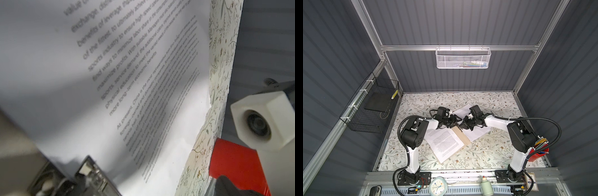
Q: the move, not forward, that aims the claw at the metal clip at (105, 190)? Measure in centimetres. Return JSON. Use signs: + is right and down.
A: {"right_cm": -2.8, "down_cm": 2.3}
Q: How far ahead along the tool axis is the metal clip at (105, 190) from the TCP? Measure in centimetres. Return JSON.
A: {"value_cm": 1.5}
